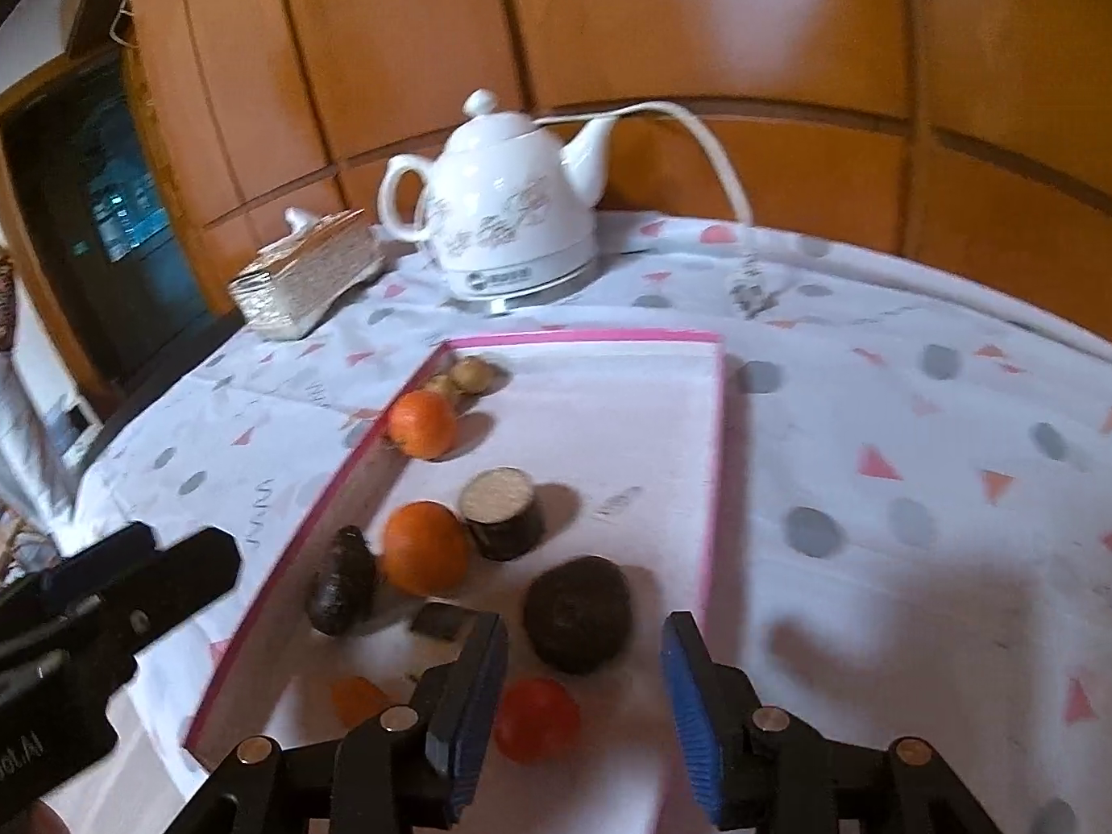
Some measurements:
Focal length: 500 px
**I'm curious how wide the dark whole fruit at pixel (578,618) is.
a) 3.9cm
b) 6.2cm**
a)

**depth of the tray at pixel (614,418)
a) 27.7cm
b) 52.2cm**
a)

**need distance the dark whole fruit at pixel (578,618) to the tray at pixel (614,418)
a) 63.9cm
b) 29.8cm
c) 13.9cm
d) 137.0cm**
c)

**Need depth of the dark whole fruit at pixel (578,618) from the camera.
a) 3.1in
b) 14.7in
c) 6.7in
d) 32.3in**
c)

